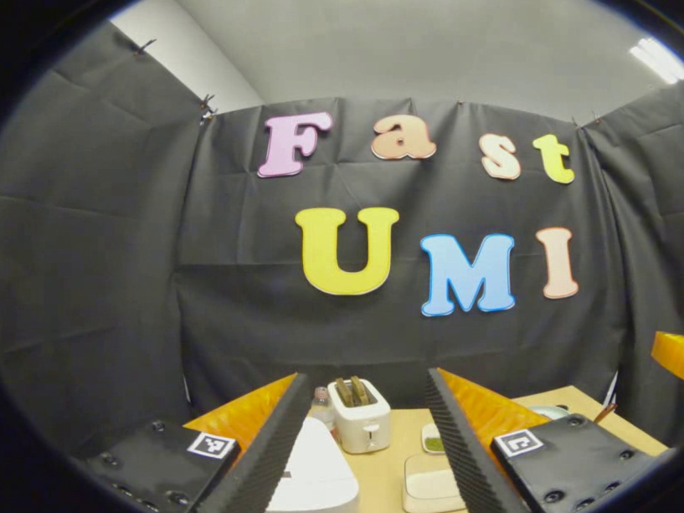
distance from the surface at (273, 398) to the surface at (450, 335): 902 mm
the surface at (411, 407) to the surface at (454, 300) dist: 520 mm
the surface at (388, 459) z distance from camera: 512 mm
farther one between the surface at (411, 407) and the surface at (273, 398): the surface at (411, 407)
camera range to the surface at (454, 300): 889 mm
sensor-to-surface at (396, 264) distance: 925 mm
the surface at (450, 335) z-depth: 870 mm
